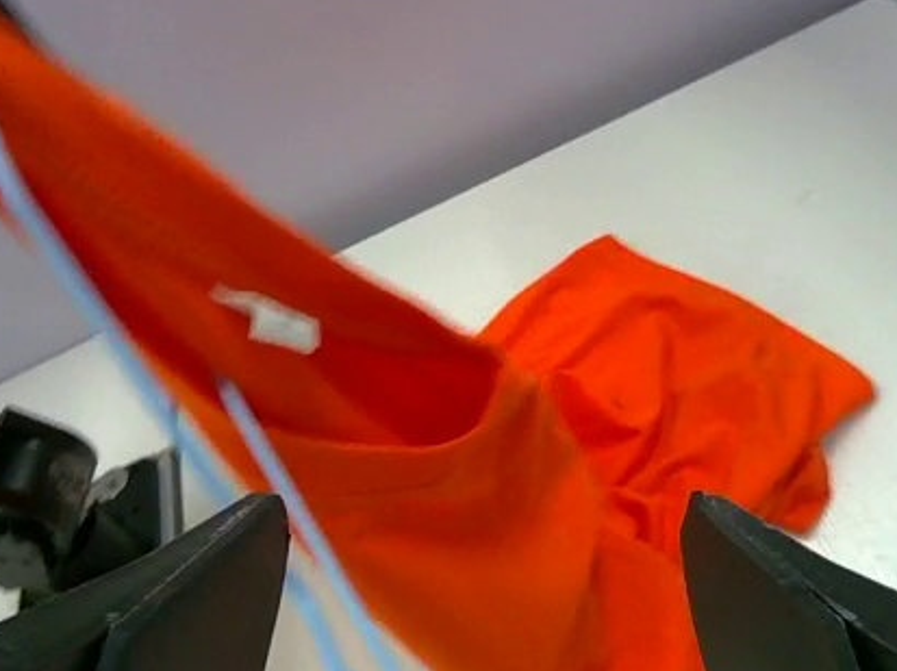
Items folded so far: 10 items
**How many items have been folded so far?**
10 items have been folded so far.

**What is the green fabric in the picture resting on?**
The fabric is orange-red, not green.

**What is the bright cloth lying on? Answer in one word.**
Table

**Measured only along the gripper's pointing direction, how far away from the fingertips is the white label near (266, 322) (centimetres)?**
about 9.9 cm

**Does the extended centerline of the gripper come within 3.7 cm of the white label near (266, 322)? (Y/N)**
N

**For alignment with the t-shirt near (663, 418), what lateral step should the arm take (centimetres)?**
right: 10.9 cm

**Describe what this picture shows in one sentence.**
Two dark gripper fingers are at the bottom of the view, with a piece of orange-red fabric partly lifted up and partly lying on a white surface, and light blue strips hanging in front.

